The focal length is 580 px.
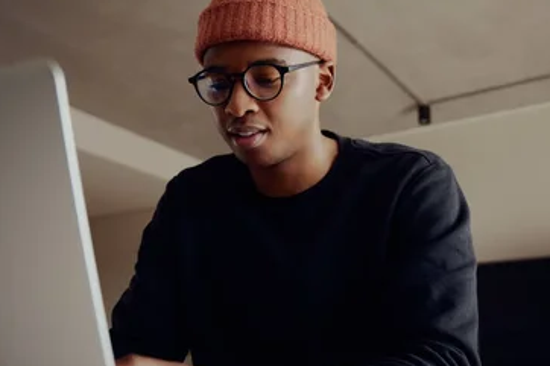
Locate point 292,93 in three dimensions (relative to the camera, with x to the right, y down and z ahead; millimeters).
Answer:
(30, -153, 987)

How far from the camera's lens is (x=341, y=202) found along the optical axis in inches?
35.9

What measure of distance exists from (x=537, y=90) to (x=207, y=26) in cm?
252

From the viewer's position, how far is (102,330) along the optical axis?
324 mm

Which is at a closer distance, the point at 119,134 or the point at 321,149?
the point at 321,149

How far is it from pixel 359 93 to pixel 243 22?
2159mm

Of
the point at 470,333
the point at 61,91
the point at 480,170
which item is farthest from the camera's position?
the point at 480,170

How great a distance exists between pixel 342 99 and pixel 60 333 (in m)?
2.90

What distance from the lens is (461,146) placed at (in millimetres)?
3437

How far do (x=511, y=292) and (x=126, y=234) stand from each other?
284cm

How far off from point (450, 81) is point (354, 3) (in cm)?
93

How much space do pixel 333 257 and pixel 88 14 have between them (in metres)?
1.82

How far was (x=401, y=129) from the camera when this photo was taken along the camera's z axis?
361 cm

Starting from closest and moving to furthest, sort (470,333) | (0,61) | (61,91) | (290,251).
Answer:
(61,91), (470,333), (290,251), (0,61)

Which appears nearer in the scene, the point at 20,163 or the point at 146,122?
the point at 20,163

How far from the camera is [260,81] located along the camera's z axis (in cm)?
95

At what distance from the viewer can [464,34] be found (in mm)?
2462

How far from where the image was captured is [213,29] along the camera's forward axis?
3.25ft

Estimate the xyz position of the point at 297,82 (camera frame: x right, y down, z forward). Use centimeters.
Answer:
(4, -17, 100)

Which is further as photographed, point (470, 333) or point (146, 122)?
point (146, 122)

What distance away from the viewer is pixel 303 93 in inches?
39.9

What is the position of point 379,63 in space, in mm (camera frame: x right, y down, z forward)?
(495, -570, 2727)

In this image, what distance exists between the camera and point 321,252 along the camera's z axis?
2.91 ft
